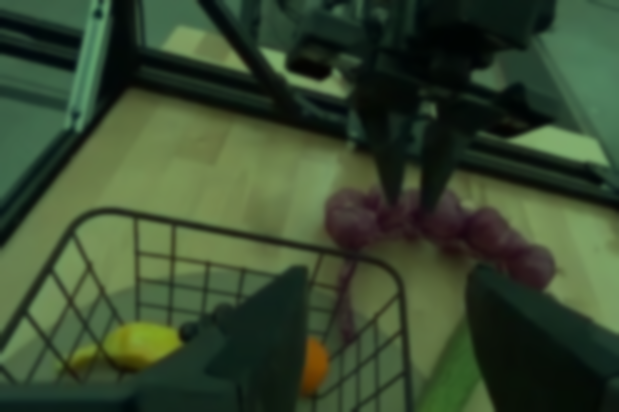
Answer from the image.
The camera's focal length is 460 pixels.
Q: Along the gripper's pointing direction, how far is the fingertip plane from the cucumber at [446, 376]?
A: ~21.8 cm
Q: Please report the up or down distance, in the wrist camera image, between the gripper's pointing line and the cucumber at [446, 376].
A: 21.1 cm down
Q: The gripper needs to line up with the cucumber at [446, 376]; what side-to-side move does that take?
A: 7.2 cm to the right
